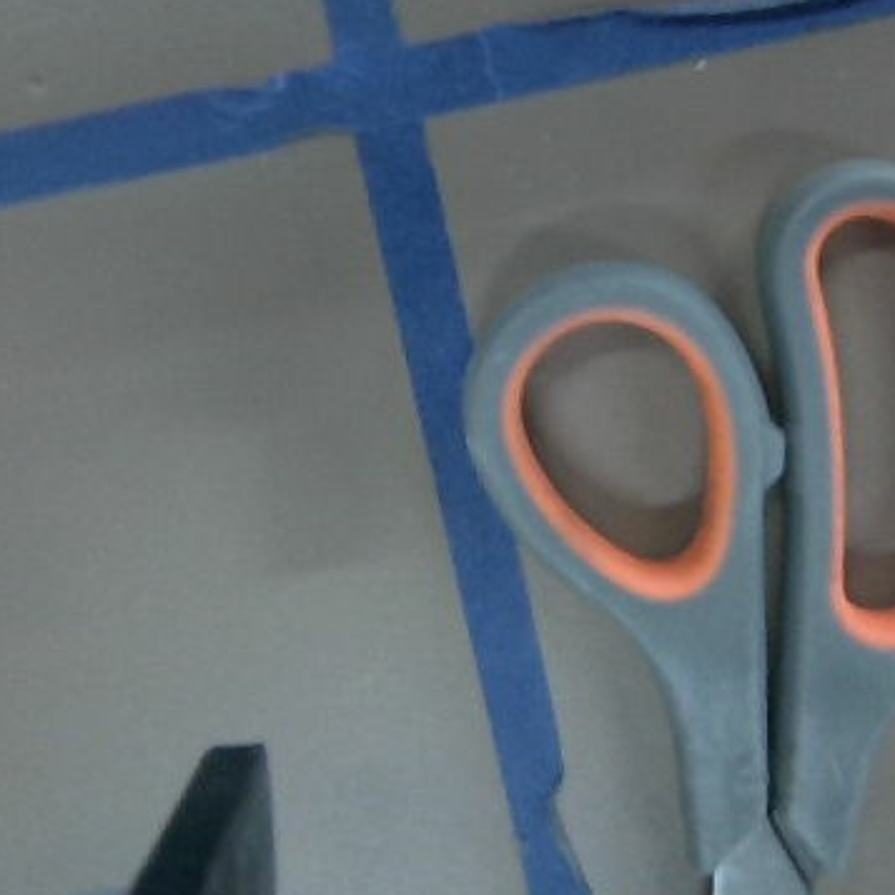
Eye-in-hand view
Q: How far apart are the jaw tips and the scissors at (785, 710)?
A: approx. 0.029 meters
